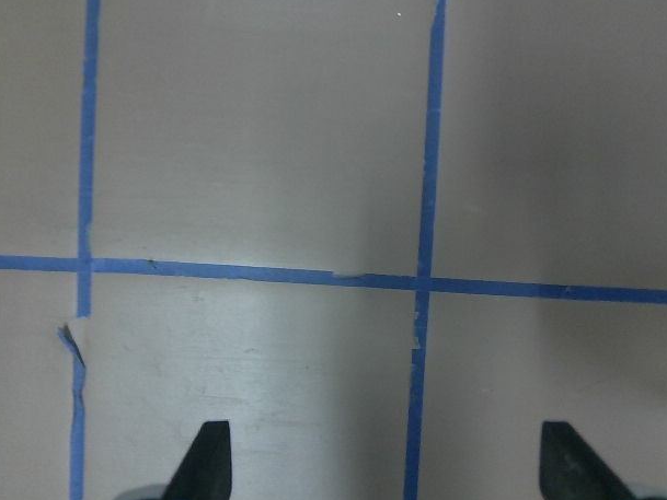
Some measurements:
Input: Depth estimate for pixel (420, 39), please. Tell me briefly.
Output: From the viewpoint of this photo, pixel (420, 39) is 36.4 centimeters away.
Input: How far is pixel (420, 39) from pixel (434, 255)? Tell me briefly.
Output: Measured in 3D, the distance from pixel (420, 39) to pixel (434, 255) is 15.7 centimeters.
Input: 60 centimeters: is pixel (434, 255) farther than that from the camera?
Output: Nope
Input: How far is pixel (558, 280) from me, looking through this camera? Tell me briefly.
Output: Relative to the camera, pixel (558, 280) sits at a depth of 36.7 centimeters.
